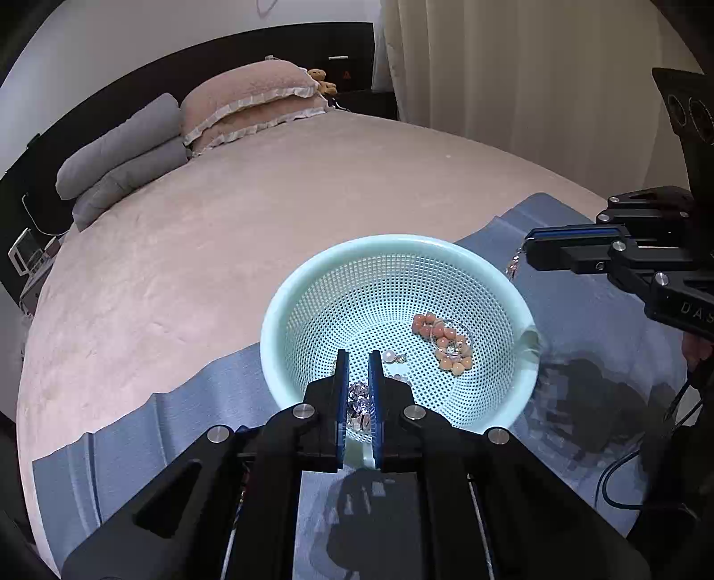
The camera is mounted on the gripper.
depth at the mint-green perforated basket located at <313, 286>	24.6 centimetres
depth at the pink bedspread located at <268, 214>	46.0 centimetres
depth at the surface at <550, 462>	16.5 centimetres
